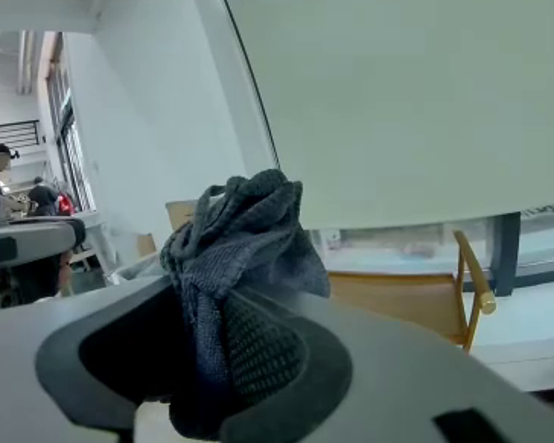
camera range to the surface at column 257, row 54 (centimetres) = 92
far object the surface at column 210, row 20 vs the surface at column 113, row 78 = surface at column 113, row 78
farther object (the surface at column 11, row 43 | the surface at column 253, row 108) = surface at column 11, row 43
the surface at column 268, row 76 z-depth (centimetres) = 94
the surface at column 113, row 78 to the surface at column 268, row 76 dist (centimetres) = 134
the surface at column 105, row 258 camera distance (centimetres) = 161
